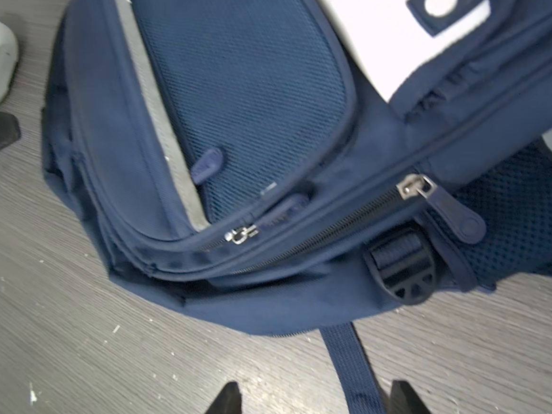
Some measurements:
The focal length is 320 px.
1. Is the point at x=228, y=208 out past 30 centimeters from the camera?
no
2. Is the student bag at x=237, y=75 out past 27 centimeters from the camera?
no
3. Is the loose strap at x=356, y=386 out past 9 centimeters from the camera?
yes
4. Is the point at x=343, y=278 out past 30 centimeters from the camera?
no
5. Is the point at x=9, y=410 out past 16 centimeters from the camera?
yes
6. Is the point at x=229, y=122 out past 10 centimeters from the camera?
yes
